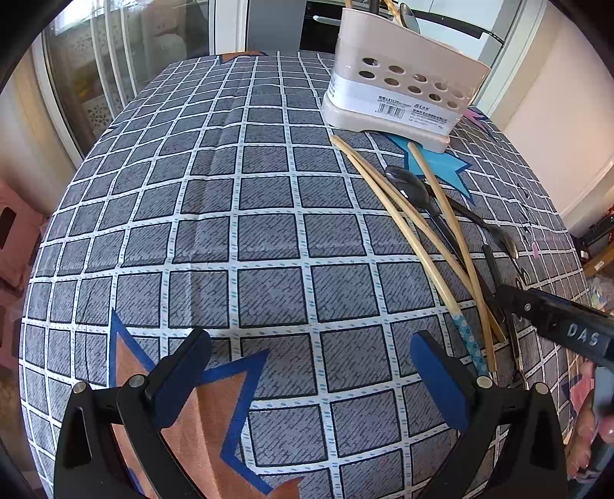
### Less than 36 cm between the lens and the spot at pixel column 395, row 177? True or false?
True

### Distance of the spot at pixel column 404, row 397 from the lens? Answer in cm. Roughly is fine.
11

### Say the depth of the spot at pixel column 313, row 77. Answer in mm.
286

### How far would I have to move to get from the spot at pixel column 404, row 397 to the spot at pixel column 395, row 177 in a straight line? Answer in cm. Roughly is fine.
17

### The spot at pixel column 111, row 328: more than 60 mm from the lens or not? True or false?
True

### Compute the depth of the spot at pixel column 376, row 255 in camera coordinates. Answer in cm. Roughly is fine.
15

